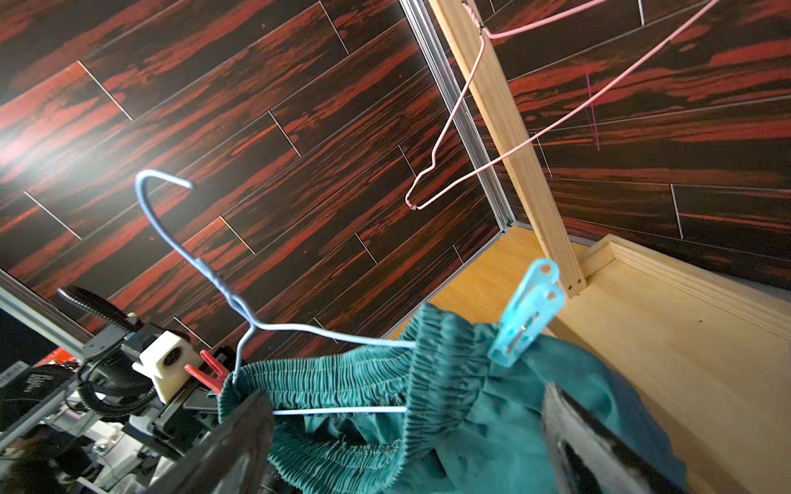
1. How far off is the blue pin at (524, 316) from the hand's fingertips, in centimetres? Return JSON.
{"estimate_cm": 7.3}
